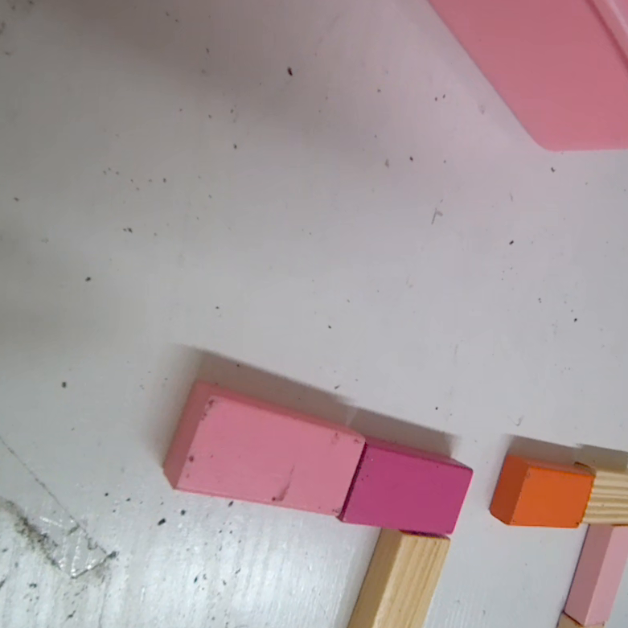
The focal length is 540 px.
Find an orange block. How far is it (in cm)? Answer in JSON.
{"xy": [539, 491], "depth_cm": 26.2}
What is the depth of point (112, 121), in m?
0.139
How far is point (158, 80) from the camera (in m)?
0.143
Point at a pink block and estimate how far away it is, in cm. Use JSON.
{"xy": [249, 451], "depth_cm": 16.6}
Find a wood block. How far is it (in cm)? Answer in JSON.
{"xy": [400, 582], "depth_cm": 21.9}
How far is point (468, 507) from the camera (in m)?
0.256
